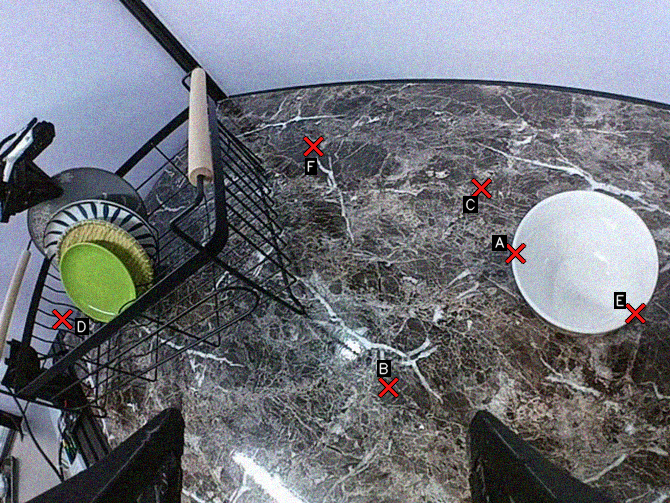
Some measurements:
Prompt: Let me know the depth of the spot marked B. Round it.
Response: 0.30 meters

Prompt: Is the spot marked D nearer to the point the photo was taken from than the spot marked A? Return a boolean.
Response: false

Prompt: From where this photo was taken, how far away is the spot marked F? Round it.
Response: 0.52 meters

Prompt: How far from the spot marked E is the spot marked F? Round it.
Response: 0.46 meters

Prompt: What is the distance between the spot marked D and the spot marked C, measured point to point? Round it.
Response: 0.89 meters

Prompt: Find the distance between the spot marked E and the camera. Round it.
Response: 0.17 meters

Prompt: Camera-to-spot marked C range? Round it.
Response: 0.35 meters

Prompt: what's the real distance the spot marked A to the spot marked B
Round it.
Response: 0.16 meters

